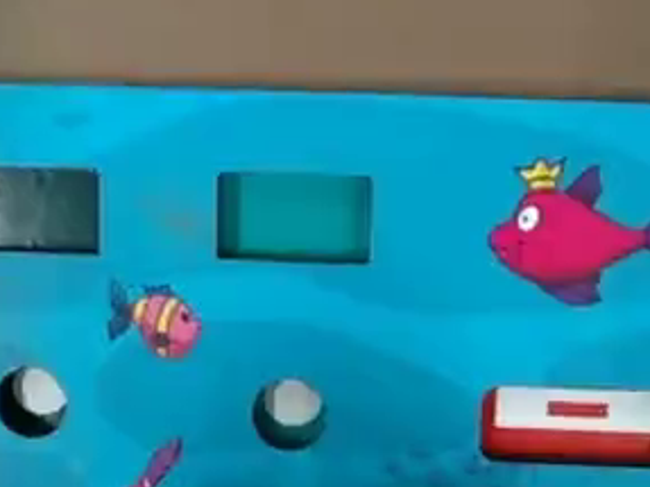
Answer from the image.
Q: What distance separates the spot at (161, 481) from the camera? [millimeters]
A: 151
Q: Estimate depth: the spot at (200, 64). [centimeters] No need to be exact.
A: 15
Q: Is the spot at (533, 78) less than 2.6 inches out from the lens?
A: nope
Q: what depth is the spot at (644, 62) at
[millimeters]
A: 143
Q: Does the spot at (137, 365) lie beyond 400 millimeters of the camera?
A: nope
